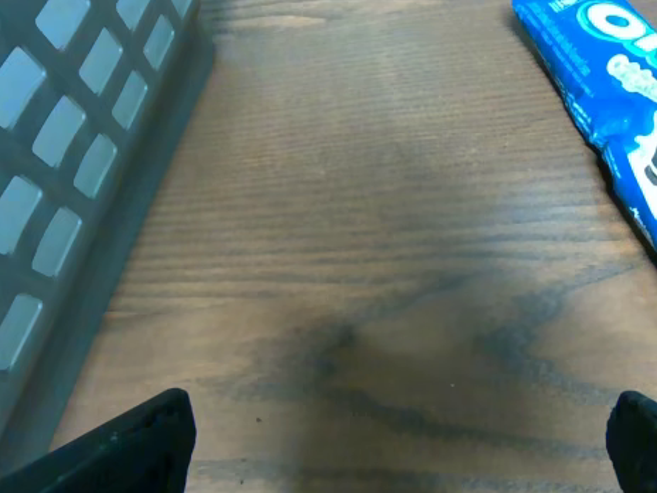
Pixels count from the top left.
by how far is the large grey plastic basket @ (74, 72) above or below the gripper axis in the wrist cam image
5.8 cm up

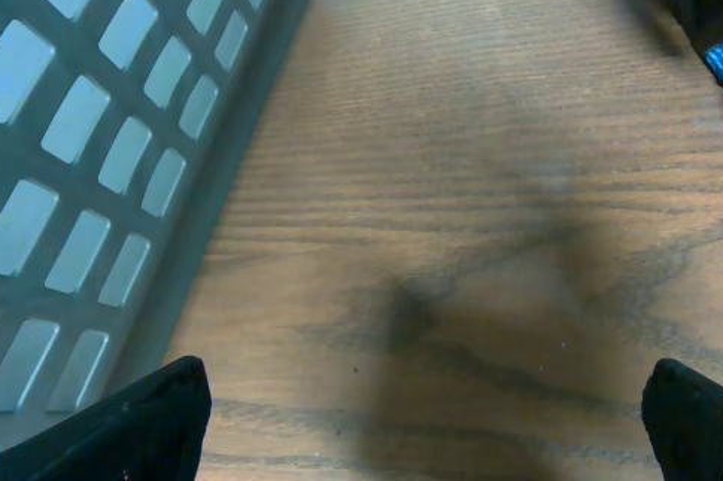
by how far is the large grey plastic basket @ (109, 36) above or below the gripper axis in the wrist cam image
5.6 cm up

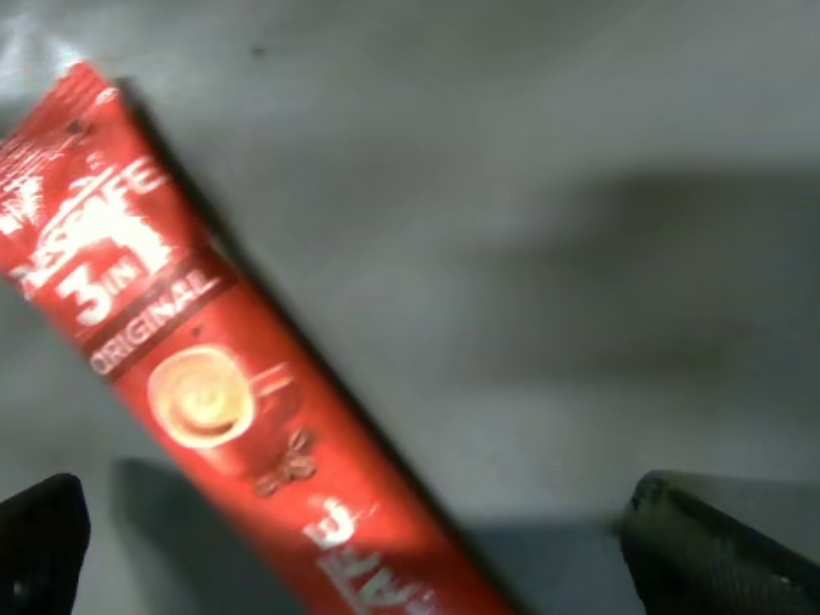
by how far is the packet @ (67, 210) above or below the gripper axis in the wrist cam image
4.8 cm up

